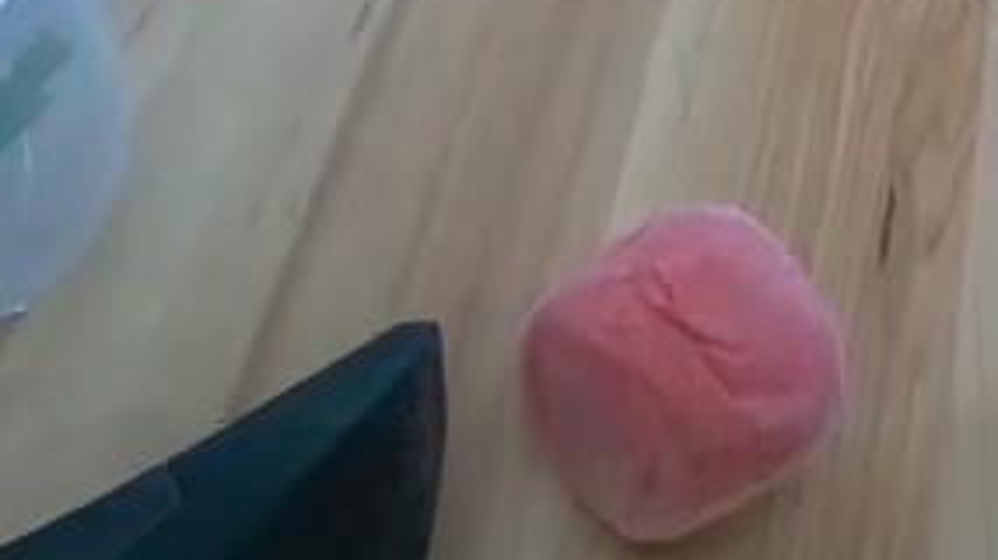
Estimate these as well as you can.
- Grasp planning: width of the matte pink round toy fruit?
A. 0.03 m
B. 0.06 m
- A.
